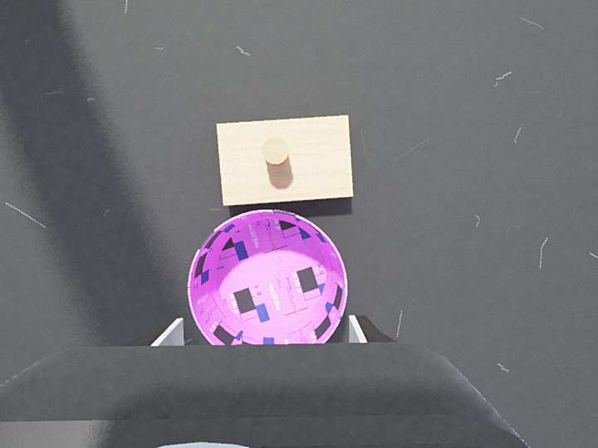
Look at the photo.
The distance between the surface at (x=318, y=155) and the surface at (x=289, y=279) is 3.9 inches.
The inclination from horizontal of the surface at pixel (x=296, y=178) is 0 degrees.
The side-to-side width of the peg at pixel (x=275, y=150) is 0.7 inches.
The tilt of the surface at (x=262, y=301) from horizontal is 0 degrees.
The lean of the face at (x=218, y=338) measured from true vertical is 2 degrees.
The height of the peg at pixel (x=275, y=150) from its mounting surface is 1.1 inches.
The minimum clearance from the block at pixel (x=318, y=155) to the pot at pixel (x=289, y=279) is 0.3 inches.
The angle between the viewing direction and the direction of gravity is 4 degrees.
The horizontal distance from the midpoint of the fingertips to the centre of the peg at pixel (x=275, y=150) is 3.5 inches.
